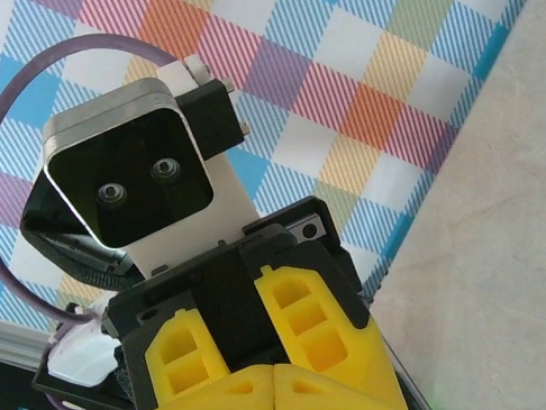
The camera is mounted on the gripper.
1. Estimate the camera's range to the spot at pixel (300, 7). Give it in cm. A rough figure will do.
69 centimeters
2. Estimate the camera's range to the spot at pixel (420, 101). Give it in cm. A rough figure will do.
76 centimeters
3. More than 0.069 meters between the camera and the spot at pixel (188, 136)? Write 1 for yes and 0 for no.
1
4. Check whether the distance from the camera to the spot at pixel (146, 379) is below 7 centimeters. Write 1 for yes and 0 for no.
0
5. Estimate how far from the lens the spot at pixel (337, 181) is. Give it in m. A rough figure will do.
0.77 meters
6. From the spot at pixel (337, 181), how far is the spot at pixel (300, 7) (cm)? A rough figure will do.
29 centimeters
